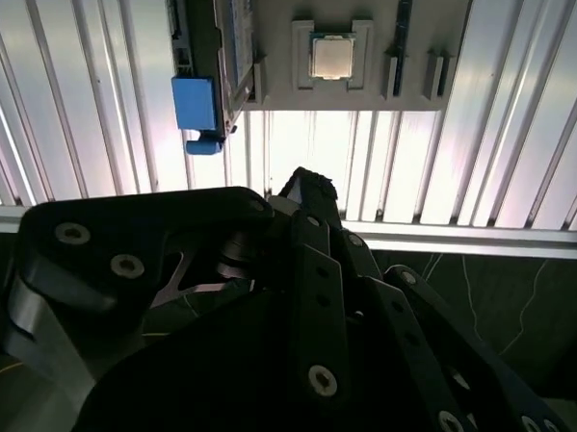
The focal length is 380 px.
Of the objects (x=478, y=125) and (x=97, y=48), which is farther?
(x=478, y=125)

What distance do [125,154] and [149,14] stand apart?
0.447ft

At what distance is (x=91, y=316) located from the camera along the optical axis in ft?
0.224

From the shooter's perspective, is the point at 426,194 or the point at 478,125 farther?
the point at 426,194

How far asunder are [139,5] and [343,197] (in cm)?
25.6

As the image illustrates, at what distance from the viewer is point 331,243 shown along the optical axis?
0.128m

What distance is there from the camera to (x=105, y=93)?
356 millimetres

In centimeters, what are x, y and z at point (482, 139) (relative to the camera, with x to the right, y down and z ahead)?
(18.4, -7.3, 36.2)

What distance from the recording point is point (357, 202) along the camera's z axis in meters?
0.405

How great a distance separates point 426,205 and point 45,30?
394 millimetres

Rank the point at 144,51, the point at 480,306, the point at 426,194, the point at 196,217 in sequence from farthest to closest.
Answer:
the point at 480,306 > the point at 426,194 > the point at 144,51 > the point at 196,217

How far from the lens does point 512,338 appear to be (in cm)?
162.6

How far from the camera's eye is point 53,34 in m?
0.329

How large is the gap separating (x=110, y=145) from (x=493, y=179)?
389 mm

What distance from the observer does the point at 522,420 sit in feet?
0.257

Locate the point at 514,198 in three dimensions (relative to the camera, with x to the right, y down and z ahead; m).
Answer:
(0.234, -0.018, 0.394)

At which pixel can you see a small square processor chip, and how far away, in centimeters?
[331,57], 31.1 centimeters

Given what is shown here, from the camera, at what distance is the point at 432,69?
0.313 meters
